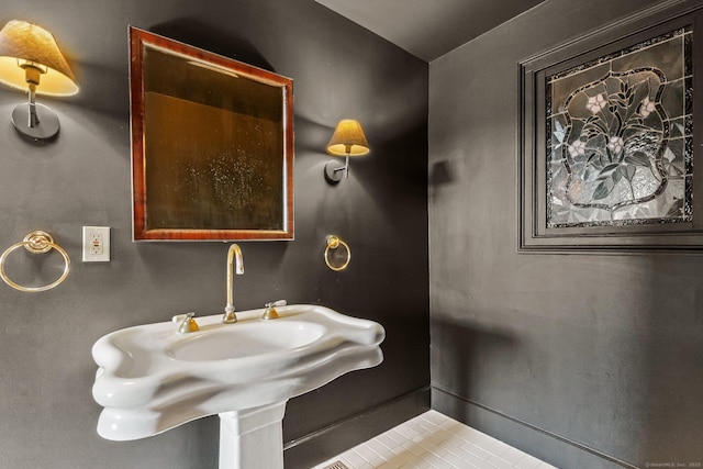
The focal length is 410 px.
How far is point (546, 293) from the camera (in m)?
1.808
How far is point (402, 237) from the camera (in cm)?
213.6
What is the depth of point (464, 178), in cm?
210.9
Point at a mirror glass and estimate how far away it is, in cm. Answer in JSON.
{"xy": [209, 146], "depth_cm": 146.7}
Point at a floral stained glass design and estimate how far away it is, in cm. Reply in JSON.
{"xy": [623, 136], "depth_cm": 159.2}
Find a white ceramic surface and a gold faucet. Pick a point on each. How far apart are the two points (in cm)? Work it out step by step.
White ceramic surface: at (224, 366), depth ≈ 99.6 cm
Gold faucet: at (240, 270), depth ≈ 137.4 cm
Offset in the image plane ≈ 20.8 cm
Depth offset = 137.4 - 99.6 = 37.8 cm
Total distance = √(offset in the image plane² + depth offset²) = √(20.8² + 37.8²) = 43.1 cm
